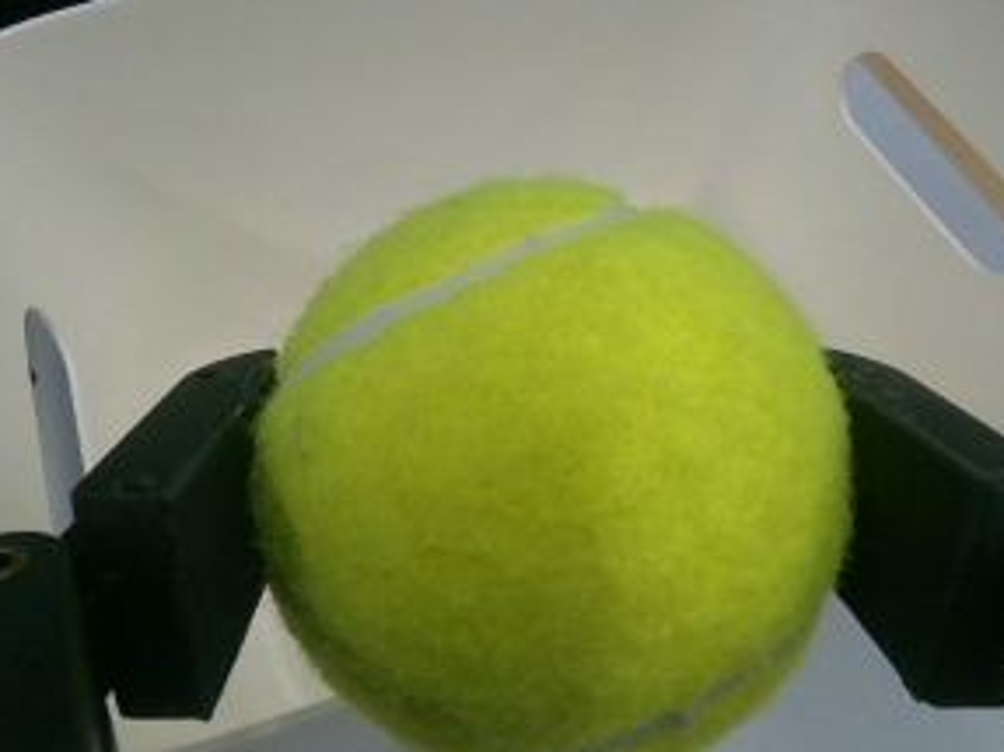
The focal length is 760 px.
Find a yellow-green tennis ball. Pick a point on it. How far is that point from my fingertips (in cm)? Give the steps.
Where the fingertips would meet: pixel (541, 460), depth ≈ 11.2 cm
Yellow-green tennis ball: pixel (550, 435), depth ≈ 6.9 cm
Ahead = object depth - fingertip depth = 6.9 - 11.2 = -4.3 cm
Right of the fingertips ≈ -0.3 cm
Down from the fingertips ≈ -0.5 cm
Distance = √(ahead² + right² + down²) = √((-4.3)² + (-0.3)² + (-0.5)²) = 4.3 cm
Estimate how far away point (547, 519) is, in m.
0.069
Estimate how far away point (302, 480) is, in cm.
7.9
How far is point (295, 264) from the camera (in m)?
0.282
